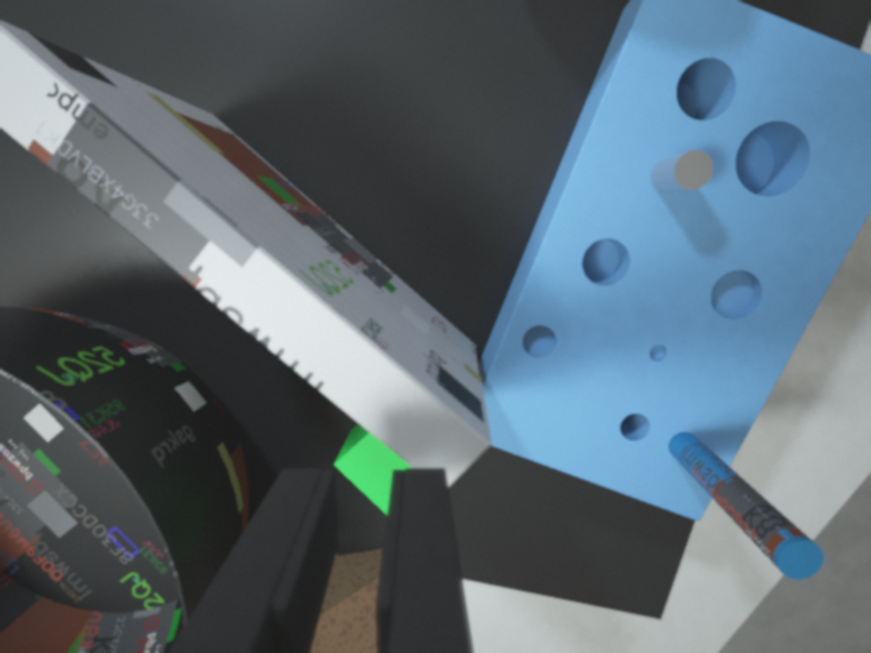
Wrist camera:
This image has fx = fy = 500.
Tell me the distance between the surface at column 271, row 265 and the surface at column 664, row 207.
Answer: 13.8 centimeters
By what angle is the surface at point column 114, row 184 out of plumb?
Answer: 90 deg
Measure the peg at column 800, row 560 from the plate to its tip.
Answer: 6.8 centimeters
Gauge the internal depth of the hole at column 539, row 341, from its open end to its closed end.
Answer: 0.5 centimeters
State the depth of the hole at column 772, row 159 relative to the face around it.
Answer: 2.0 centimeters
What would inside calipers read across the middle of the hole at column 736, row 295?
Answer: 1.8 centimeters
